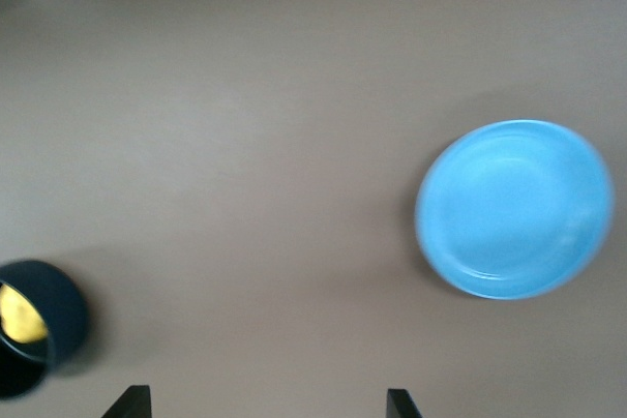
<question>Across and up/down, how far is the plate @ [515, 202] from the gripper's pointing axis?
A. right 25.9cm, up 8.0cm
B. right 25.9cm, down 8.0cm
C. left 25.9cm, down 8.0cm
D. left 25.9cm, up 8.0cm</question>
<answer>A</answer>
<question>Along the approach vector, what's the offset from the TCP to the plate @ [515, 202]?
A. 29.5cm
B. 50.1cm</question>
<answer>A</answer>
